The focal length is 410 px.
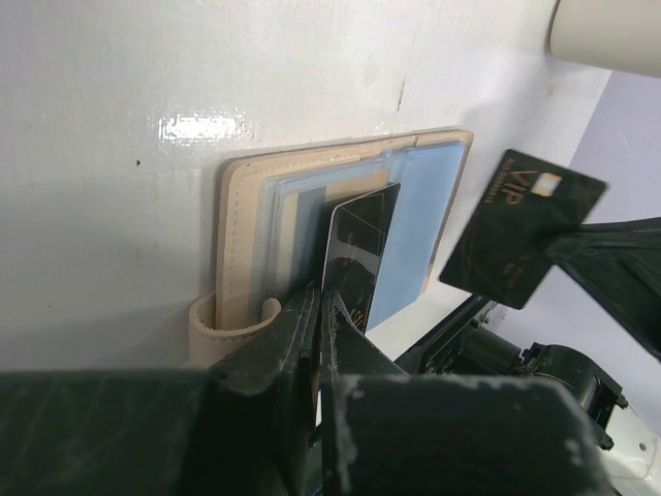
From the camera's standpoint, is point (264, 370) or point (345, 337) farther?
point (345, 337)

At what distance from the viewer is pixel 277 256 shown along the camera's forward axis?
130 mm

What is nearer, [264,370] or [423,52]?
[264,370]

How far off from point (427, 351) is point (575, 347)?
0.45 meters

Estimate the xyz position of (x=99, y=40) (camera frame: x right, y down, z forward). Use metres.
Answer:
(-0.043, -0.039, 0.073)

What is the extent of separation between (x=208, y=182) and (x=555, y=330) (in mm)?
740

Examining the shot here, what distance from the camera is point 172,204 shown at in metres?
0.10

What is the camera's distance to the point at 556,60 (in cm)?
30.2

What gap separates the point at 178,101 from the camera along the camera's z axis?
90 millimetres

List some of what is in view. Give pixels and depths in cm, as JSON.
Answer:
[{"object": "black credit card", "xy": [362, 243], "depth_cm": 15.8}]

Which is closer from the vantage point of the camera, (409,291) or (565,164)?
(409,291)

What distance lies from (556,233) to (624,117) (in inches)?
18.98

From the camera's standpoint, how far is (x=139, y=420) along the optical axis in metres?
0.03

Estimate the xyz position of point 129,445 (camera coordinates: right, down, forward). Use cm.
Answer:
(-1.6, 1.5, 3.0)

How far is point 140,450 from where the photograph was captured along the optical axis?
0.099 ft

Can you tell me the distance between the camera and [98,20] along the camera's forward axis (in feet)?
0.24

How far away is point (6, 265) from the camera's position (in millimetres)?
78
